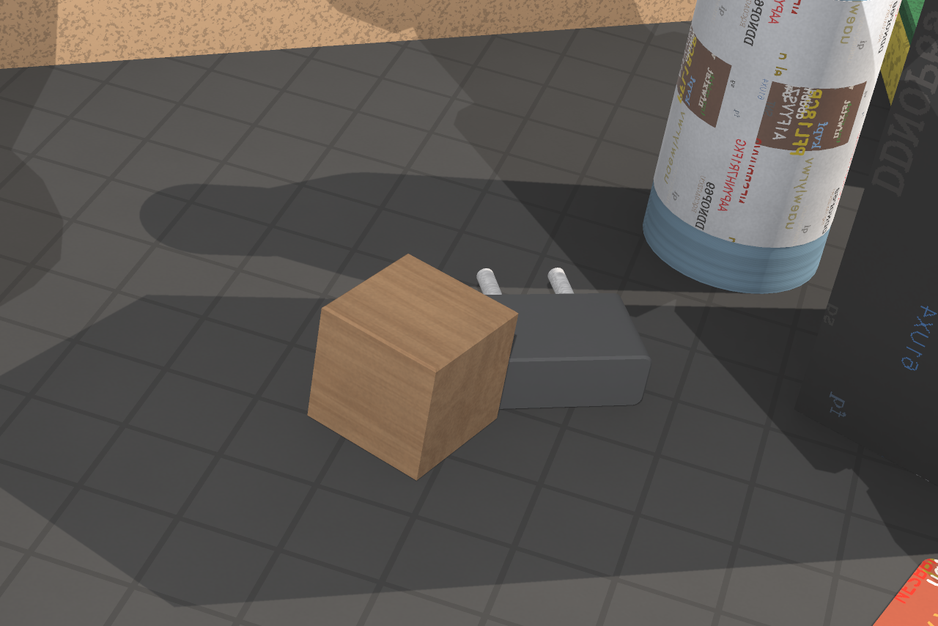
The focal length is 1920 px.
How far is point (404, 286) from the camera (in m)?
0.43
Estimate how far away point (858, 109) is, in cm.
48.9
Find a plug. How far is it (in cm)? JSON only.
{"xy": [570, 348], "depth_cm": 45.3}
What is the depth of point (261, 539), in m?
0.41
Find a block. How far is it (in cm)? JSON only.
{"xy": [410, 364], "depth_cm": 41.5}
